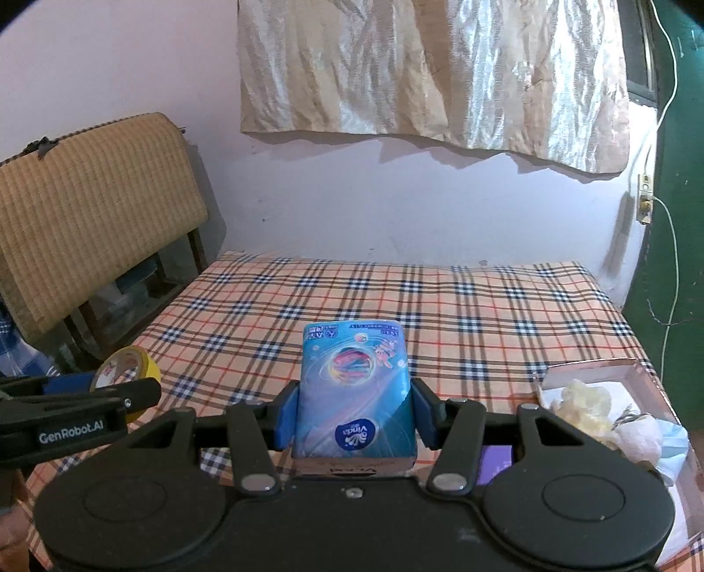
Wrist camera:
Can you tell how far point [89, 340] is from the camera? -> approximately 39.6 inches
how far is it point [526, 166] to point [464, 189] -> approximately 8.8 inches
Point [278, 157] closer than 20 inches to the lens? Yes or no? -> no
